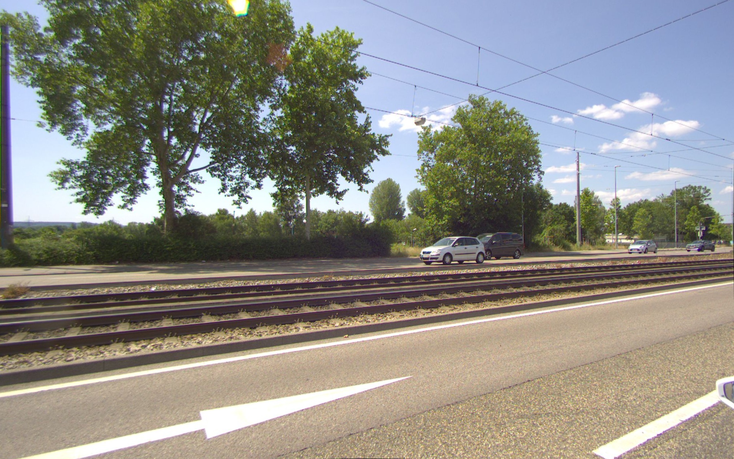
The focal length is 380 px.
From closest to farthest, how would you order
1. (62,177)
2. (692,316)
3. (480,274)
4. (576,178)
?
(692,316) < (480,274) < (62,177) < (576,178)

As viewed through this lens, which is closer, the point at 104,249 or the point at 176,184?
the point at 104,249

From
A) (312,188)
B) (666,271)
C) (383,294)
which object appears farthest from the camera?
(312,188)

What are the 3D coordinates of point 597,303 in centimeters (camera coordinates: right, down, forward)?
(487, 146, 803)

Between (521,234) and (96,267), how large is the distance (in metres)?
36.6

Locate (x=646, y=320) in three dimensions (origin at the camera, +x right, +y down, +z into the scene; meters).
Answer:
(4.79, 1.46, 6.51)

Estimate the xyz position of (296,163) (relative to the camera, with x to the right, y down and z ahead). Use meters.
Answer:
(-5.39, -4.81, 27.62)

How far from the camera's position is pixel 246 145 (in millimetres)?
24212

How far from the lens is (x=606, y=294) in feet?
30.1

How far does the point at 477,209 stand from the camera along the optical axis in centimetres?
3701

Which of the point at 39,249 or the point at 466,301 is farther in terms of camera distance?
the point at 39,249

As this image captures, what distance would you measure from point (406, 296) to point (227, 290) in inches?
172

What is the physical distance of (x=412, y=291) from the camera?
986 centimetres

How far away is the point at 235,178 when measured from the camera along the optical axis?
2613 cm

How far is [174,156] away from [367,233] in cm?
1439

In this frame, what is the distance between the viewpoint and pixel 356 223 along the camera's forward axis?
30044 mm

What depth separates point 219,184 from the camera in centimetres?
2553

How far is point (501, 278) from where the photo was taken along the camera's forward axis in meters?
12.5

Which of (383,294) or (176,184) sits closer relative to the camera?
(383,294)

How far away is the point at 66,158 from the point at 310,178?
15.1 metres

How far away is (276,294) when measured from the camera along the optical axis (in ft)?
28.4

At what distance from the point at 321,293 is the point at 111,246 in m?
17.0

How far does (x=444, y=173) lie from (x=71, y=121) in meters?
27.6
